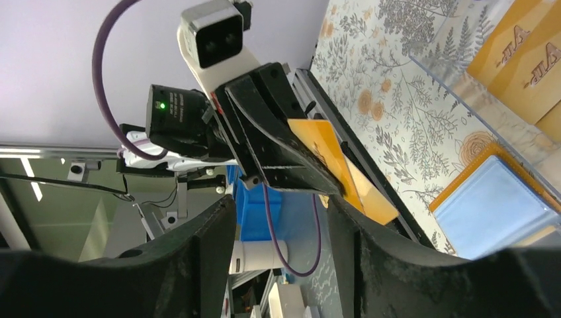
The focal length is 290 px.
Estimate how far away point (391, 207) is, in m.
0.173
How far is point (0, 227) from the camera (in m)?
2.626
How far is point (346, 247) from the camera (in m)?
0.105
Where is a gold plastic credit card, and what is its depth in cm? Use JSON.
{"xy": [314, 132], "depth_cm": 19.7}
